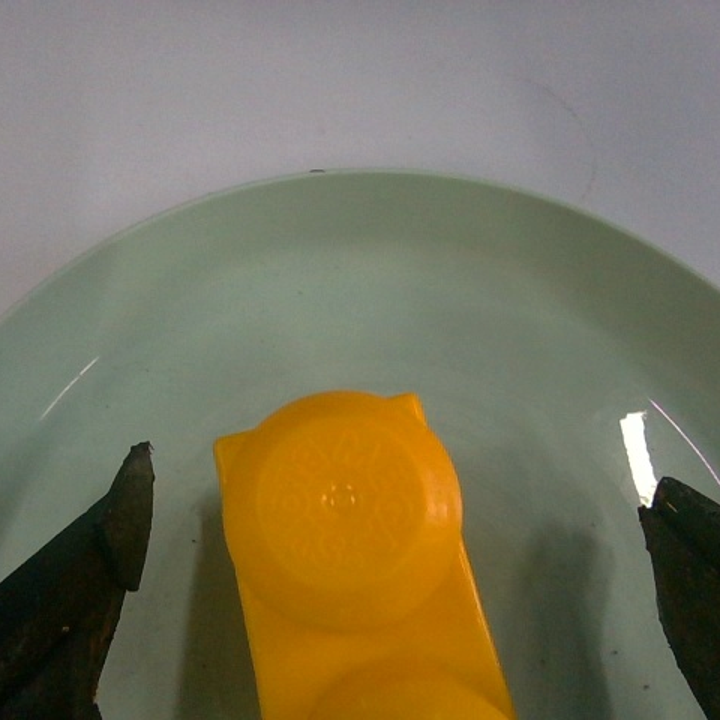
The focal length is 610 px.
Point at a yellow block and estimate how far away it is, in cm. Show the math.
Location: (365, 618)
Opposite edges: (240, 593), (463, 546)
Apparent size = √((463 − 240)² + (593 − 546)²) = 228 px
Real size ≈ 2.9 cm
Depth = focal length × real size ÷ apparent size = 610 × 2.9 ÷ 228 = 7.8 cm
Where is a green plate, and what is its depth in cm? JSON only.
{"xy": [539, 329], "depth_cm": 12.8}
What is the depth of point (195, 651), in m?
0.10
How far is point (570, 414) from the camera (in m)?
0.12
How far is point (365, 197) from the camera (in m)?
0.13
